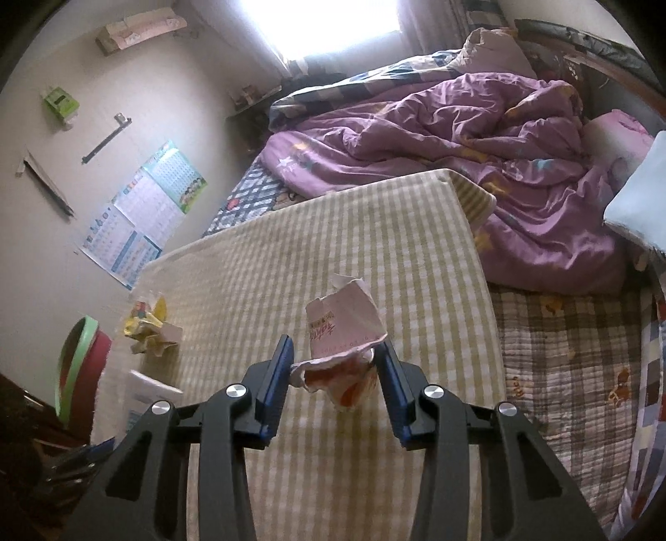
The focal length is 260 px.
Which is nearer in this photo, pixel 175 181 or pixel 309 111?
pixel 309 111

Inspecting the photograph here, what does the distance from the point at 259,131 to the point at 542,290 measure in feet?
9.642

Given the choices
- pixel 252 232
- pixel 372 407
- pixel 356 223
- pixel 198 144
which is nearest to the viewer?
pixel 372 407

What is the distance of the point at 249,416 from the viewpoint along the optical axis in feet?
0.225

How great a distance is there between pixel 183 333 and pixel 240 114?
2862 mm

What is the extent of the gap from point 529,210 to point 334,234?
587 millimetres

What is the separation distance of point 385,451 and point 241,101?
317.2cm

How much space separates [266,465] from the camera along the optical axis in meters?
0.130

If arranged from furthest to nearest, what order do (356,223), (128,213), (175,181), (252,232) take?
(175,181), (128,213), (252,232), (356,223)

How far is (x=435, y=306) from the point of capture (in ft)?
0.506

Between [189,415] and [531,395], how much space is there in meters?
0.594

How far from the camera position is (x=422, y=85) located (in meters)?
0.990

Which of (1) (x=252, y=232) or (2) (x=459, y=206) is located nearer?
(2) (x=459, y=206)

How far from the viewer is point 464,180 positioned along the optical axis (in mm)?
242

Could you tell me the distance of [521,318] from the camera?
0.475 meters

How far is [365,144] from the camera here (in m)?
0.807

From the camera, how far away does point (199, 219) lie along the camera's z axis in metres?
1.946

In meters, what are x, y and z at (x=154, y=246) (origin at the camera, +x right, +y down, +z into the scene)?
(-1.297, -0.185, 1.539)

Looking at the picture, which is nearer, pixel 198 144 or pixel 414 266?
pixel 414 266

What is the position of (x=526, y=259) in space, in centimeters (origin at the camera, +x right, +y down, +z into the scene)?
(44.8, -3.0, 47.0)

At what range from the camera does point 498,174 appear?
22.35 inches

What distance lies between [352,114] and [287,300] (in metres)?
1.279

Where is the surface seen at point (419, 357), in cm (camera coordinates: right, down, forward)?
(5.1, 5.1, 14.0)
